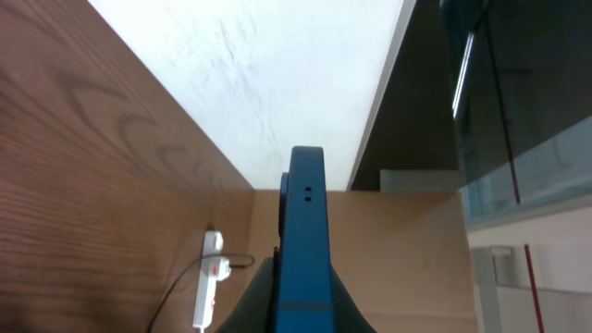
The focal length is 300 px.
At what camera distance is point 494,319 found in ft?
9.036

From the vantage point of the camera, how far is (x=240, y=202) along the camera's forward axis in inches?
39.10

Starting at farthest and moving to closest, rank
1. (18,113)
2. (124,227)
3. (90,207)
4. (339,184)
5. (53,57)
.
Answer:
(339,184)
(124,227)
(90,207)
(53,57)
(18,113)

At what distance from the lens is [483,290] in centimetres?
290.6

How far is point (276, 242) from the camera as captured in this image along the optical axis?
1.116 m

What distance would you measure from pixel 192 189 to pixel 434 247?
80.6 cm

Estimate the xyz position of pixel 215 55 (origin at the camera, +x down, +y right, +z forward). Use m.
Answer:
(-0.156, -0.117, 0.422)

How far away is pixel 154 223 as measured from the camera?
491mm

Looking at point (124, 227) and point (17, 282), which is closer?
point (17, 282)

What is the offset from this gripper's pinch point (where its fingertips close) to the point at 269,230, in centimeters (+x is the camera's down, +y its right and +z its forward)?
(20.7, -10.7, 103.9)

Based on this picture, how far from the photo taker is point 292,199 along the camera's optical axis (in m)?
0.091

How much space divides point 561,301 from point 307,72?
300.3 centimetres

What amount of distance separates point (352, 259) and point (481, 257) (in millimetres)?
2670

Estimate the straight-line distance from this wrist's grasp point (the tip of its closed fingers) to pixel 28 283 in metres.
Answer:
0.324

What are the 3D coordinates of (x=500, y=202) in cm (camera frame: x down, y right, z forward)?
(31.9, 183.2, 269.5)

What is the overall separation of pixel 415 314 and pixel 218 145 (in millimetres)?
800

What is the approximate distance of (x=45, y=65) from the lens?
11.47 inches

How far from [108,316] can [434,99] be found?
1404mm

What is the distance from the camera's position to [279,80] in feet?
1.555

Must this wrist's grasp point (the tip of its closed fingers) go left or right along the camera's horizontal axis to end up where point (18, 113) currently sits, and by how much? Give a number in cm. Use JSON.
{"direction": "left", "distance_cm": 25.0}

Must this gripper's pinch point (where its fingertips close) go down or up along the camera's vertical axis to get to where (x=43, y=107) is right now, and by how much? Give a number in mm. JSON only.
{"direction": "up", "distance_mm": 91}

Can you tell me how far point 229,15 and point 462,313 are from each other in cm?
104.2

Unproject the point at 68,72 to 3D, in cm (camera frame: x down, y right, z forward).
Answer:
(-10.1, -24.6, 31.8)

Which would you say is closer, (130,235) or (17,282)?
(17,282)

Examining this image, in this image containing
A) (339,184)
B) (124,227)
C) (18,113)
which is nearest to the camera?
(18,113)

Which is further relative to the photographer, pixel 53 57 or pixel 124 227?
pixel 124 227

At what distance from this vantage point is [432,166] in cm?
117.3
